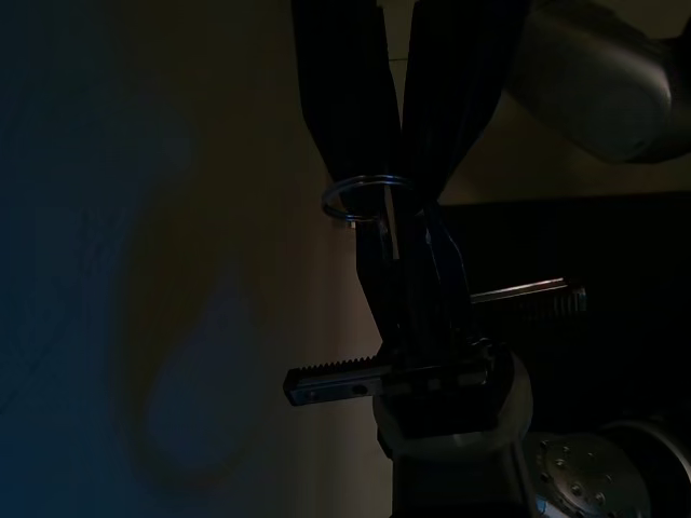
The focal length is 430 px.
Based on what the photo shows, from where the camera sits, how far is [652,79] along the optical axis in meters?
0.26

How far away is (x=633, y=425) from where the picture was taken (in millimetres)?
261

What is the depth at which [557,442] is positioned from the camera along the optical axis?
251 mm

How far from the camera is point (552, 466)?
23.8 centimetres

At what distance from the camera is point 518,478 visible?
0.518ft

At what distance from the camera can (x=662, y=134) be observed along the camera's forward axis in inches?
10.62

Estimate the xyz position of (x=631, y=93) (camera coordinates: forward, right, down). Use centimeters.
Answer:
(26.7, 17.8, -11.1)

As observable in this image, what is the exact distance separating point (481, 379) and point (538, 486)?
0.463 feet

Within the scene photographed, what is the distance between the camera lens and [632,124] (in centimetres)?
27.5

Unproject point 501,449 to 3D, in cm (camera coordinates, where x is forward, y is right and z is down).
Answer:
(15.9, 5.7, 6.7)

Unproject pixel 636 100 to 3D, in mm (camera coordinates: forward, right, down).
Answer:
(267, 181, -106)

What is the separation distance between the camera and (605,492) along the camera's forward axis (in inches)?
8.93

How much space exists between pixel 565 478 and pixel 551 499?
0.01 meters

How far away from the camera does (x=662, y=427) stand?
0.26 metres
